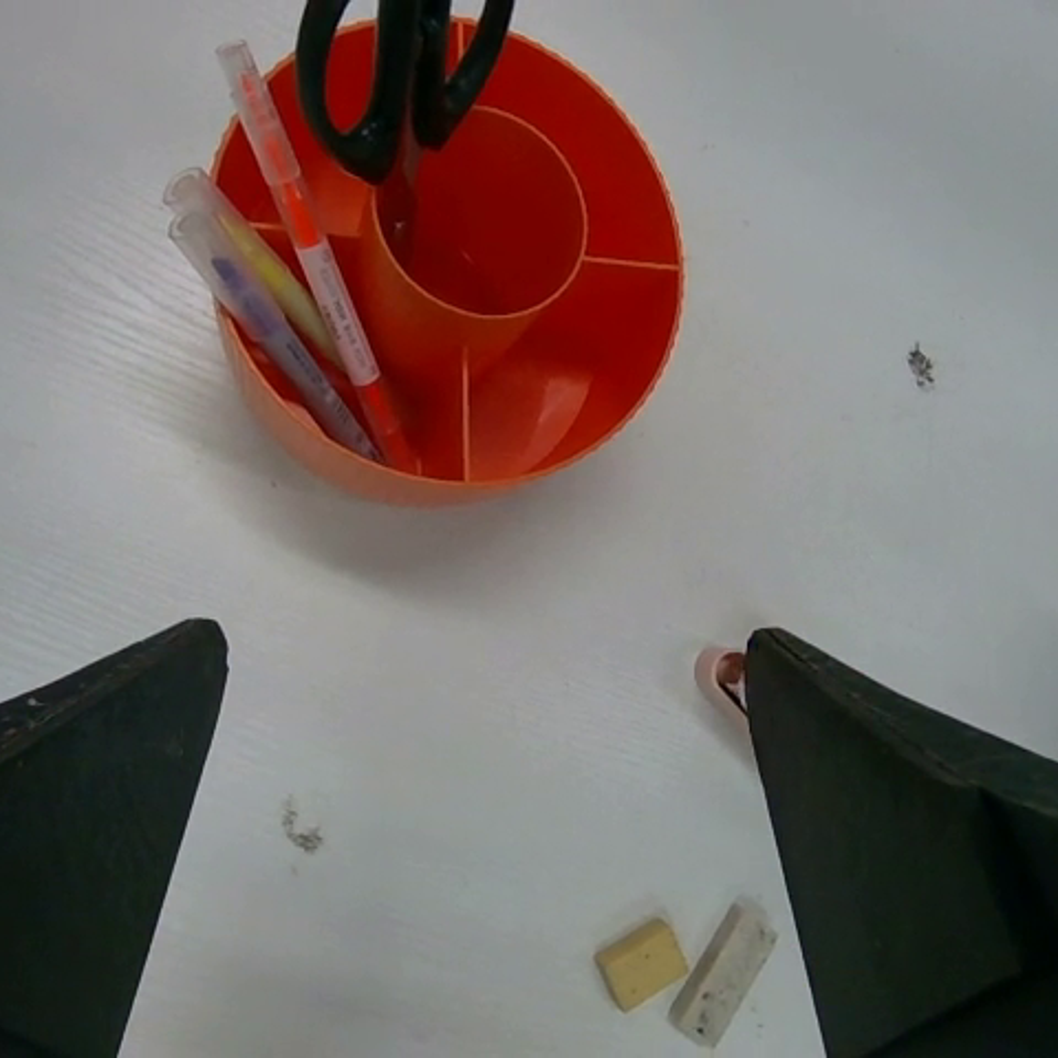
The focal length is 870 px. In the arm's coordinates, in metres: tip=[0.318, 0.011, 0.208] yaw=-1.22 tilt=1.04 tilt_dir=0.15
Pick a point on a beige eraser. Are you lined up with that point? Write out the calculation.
Beige eraser: pixel (640, 964)
Spot straight below the gripper: (340, 647)
Error right in the picture ≈ 0.121 m
Error up in the picture ≈ -0.126 m
Picture right, in the arm's axes = (cos(yaw), sin(yaw)) = (cos(-1.22), sin(-1.22)) = (0.344, -0.939)
Picture up, in the arm's axes = (-sin(yaw), cos(yaw)) = (0.939, 0.344)
Move = error right * picture right + error up * picture up = 0.121 * (0.344, -0.939) + (-0.126) * (0.939, 0.344) = (-0.077, -0.157) m
Target = tip + move = (0.318, 0.011) + (-0.077, -0.157) = (0.241, -0.146) m
Distance to move = sqrt((-0.077)^2 + (-0.157)^2) = 0.175 m
Lined up (within 0.02 m)? 0.175 >= 0.02, so no
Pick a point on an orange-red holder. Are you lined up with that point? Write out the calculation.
Orange-red holder: pixel (516, 192)
Spot straight below the gripper: (340, 647)
Error right in the picture ≈ 0.037 m
Error up in the picture ≈ 0.139 m
Picture right, in the arm's axes = (cos(yaw), sin(yaw)) = (cos(-1.22), sin(-1.22)) = (0.344, -0.939)
Picture up, in the arm's axes = (-sin(yaw), cos(yaw)) = (0.939, 0.344)
Move = error right * picture right + error up * picture up = 0.037 * (0.344, -0.939) + 0.139 * (0.939, 0.344) = (0.143, 0.013) m
Target = tip + move = (0.318, 0.011) + (0.143, 0.013) = (0.461, 0.024) m
Distance to move = sqrt(0.143^2 + 0.013^2) = 0.144 m
Lined up (within 0.02 m)? 0.144 >= 0.02, so no
